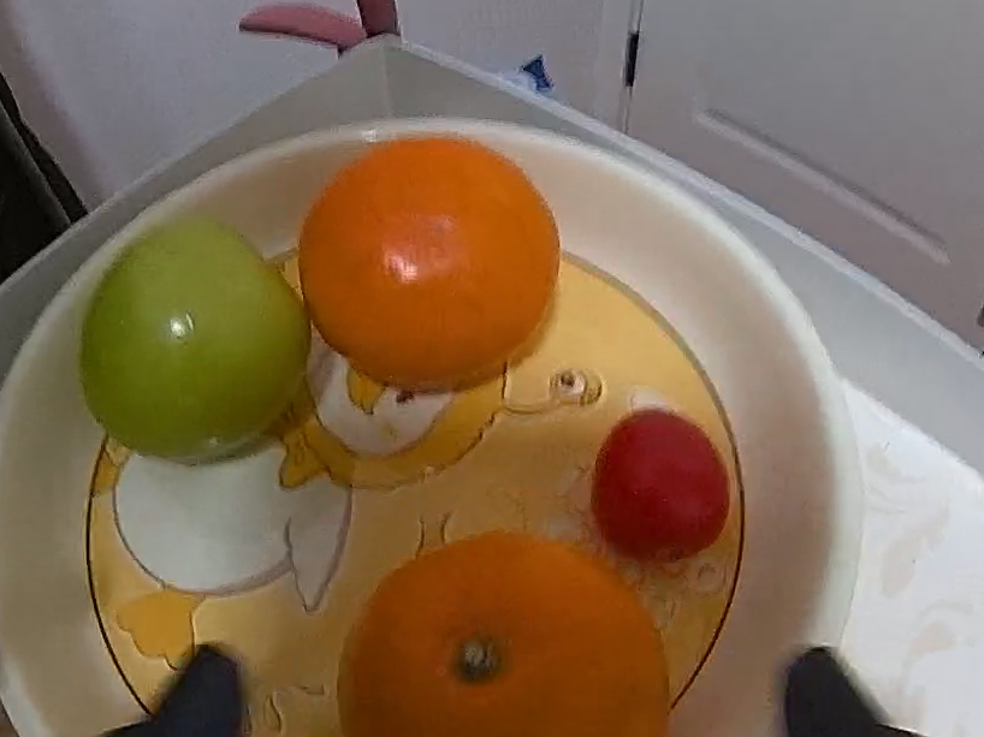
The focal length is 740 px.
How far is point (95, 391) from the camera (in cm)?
14.6
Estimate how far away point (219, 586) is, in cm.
15.9
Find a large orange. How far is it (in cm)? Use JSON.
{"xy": [501, 681], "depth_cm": 10.7}
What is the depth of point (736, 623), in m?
0.15
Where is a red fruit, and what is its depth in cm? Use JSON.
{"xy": [661, 491], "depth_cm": 14.6}
